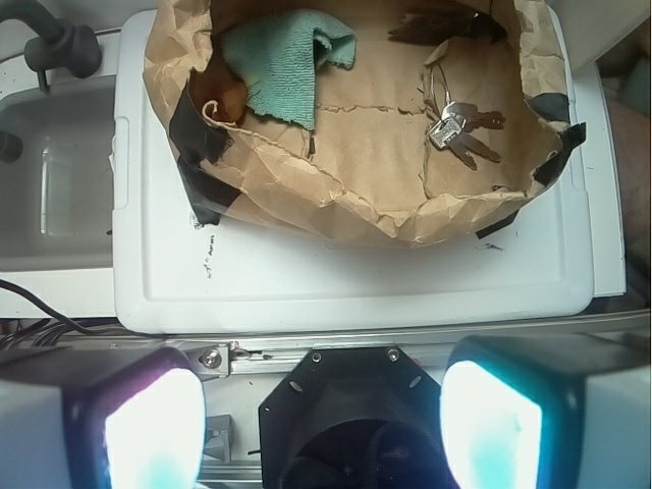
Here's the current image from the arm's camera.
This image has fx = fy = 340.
**Question:** Is a teal cloth in the frame?
**Answer:** Yes

**Question:** Find the keys and give the pixel.
**Answer:** (459,128)

